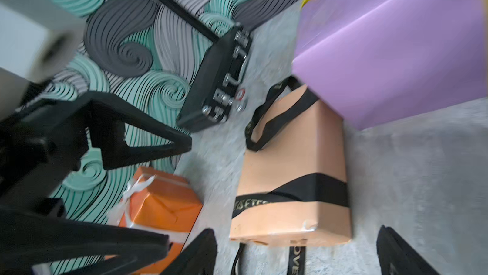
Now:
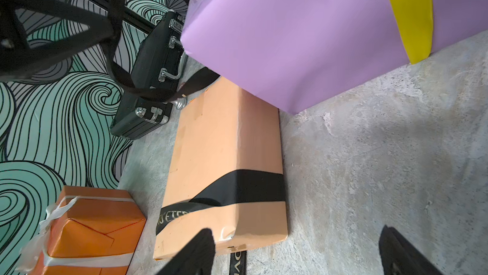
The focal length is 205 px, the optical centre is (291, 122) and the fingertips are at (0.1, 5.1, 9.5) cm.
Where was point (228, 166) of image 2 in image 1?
[308, 168]
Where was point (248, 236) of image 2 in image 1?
[325, 231]
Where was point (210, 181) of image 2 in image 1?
[289, 179]
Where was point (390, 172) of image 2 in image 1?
[463, 196]
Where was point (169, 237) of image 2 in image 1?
[247, 221]
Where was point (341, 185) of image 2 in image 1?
[408, 201]
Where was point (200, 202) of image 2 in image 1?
[280, 195]
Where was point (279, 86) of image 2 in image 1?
[362, 105]
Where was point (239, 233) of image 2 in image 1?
[320, 227]
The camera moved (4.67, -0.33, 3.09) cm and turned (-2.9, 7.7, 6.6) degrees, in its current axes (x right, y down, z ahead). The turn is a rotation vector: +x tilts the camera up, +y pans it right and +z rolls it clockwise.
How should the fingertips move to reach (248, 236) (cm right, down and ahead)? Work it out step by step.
Match in image 1: (325, 231)
Lens distortion: small
With the camera's turn undone = (325, 231) rotated by (2.9, -7.7, -6.6) degrees = (308, 214)
Disparity in x = 308 − 248 = 60 px
Pixels from centre = 308 − 291 = 17 px
Depth = (focal length × move right − pixels from centre × move ahead) / disparity = (205 × 4.67 − 17 × 3.09) / 60 = (957.35 − 52.53) / 60 = 904.82 / 60 = 15.1 cm
Right of the camera ≈ -3.2 cm
Down from the camera ≈ 7.8 cm
Offset = (right, down, depth) − fingertips = (-3.2, 7.8, 15.1) − (0.1, 5.1, 9.5) = (-3.3, 2.7, 5.6) cm
Between the fingers? no
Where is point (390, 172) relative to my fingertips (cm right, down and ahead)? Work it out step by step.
Match in image 1: (463, 196)
Lens distortion: small
With the camera's turn undone = (463, 196) rotated by (2.9, -7.7, -6.6) degrees = (424, 162)
Disparity in x = 424 − 390 = 34 px
Pixels from centre = 424 − 291 = 133 px
Depth = (focal length × move right − pixels from centre × move ahead) / disparity = (205 × 4.67 − 133 × 3.09) / 34 = (957.35 − 410.97) / 34 = 546.38 / 34 = 16.1 cm
Right of the camera ≈ 7.8 cm
Down from the camera ≈ 3.6 cm
Offset = (right, down, depth) − fingertips = (7.8, 3.6, 16.1) − (0.1, 5.1, 9.5) = (7.7, -1.5, 6.6) cm
Between the fingers? no
